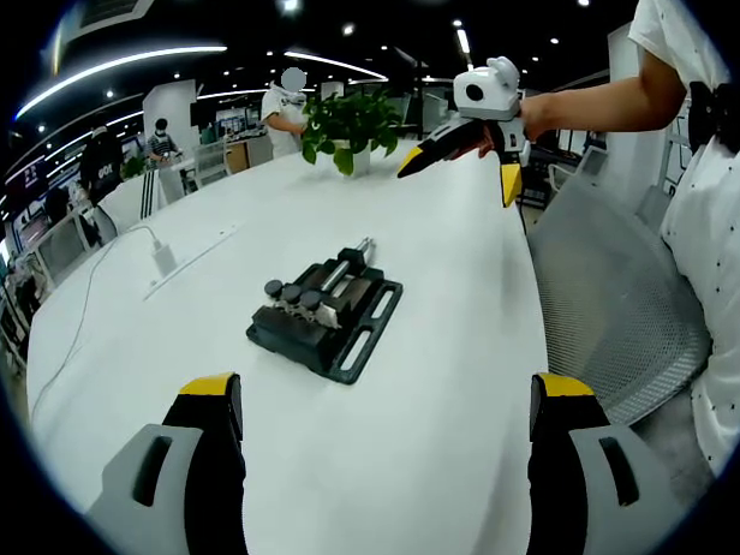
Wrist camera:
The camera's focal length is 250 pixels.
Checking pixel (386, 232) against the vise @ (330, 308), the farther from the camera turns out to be pixel (386, 232).
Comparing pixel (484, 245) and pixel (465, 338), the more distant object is pixel (484, 245).
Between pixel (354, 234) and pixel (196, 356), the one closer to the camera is pixel (196, 356).
